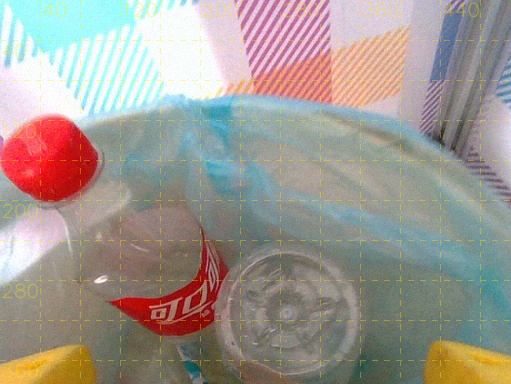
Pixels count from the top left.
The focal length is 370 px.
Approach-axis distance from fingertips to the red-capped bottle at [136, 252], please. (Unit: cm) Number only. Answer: 7.0
